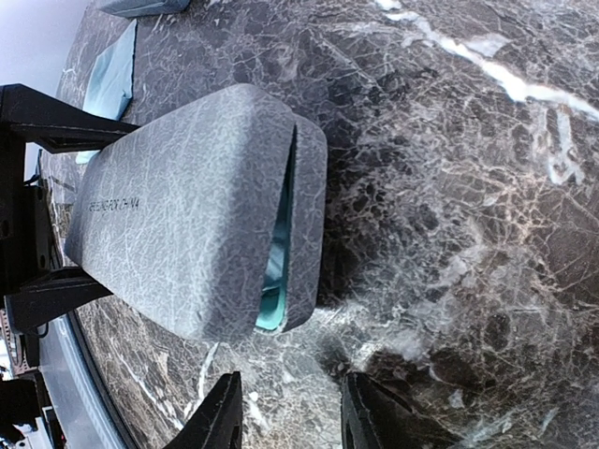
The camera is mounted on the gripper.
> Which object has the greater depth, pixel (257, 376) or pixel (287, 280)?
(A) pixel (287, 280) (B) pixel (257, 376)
B
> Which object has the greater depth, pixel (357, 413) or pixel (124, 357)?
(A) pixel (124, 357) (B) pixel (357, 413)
A
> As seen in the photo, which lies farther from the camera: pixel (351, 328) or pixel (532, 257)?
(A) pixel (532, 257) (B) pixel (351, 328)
B
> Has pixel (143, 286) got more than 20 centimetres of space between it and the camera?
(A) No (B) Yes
A
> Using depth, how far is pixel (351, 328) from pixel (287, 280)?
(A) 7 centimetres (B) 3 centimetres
B
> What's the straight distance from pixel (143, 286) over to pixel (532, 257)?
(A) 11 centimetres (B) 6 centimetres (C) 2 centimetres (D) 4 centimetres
A
